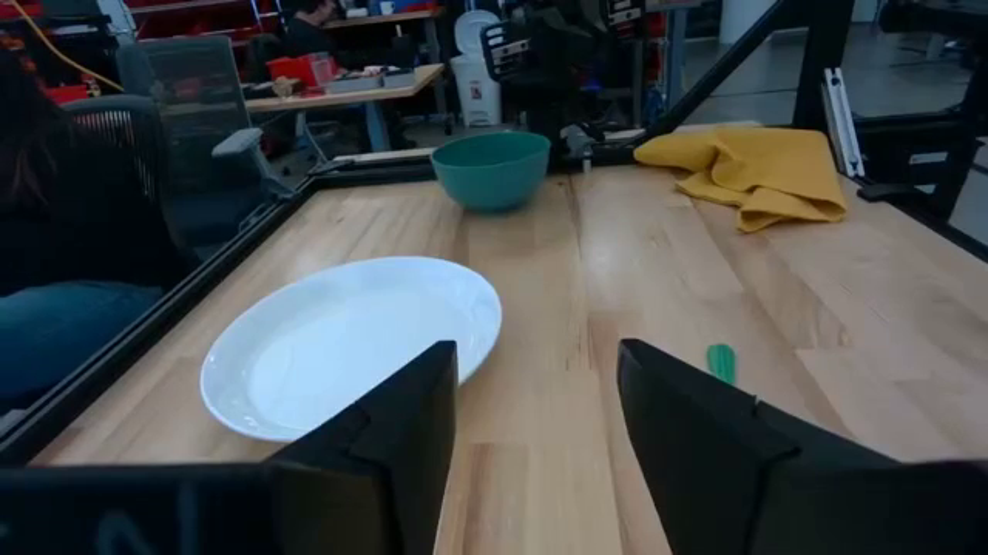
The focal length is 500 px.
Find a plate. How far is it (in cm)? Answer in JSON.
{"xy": [317, 344], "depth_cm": 41.5}
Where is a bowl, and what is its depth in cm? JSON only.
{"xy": [491, 167], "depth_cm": 58.0}
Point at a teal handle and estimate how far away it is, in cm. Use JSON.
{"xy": [718, 353], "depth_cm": 35.5}
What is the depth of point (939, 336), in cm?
35.1
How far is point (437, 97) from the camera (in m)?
3.625
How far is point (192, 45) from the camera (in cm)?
196.5
